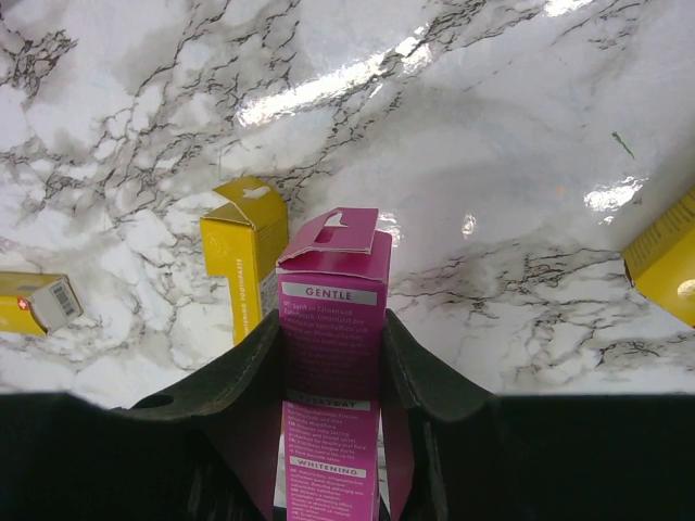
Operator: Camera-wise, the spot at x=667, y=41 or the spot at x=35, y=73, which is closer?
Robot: The spot at x=667, y=41
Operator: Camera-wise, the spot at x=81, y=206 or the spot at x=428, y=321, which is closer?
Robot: The spot at x=428, y=321
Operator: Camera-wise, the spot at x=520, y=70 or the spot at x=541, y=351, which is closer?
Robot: The spot at x=520, y=70
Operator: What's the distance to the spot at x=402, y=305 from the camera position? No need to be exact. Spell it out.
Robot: Twenty-four centimetres
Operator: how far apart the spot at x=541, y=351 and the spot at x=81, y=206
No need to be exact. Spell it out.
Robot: Thirty-one centimetres
